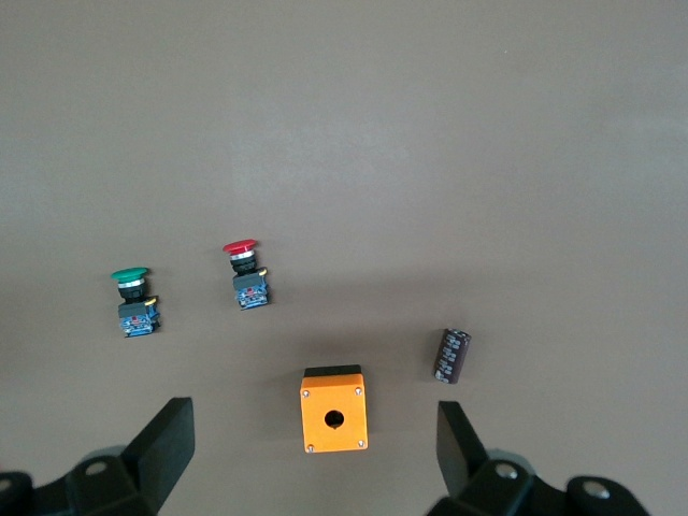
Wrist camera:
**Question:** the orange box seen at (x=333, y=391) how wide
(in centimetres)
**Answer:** Looks like 7.2 cm.

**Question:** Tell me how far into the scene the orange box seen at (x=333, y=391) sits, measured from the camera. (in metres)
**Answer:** About 0.469 m.

